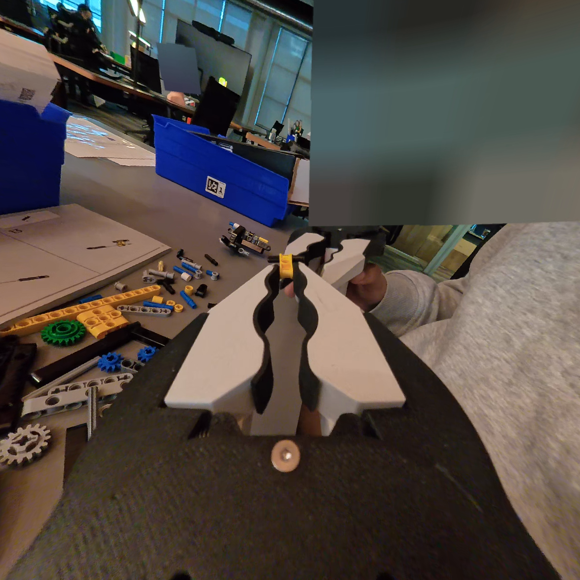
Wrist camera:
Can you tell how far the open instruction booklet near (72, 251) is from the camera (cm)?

22.7

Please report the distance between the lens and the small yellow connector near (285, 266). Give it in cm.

14.2

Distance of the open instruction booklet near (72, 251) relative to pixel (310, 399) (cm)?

26.6

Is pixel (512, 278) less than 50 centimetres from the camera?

Yes.

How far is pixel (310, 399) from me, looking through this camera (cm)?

7.8

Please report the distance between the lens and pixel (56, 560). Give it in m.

0.040

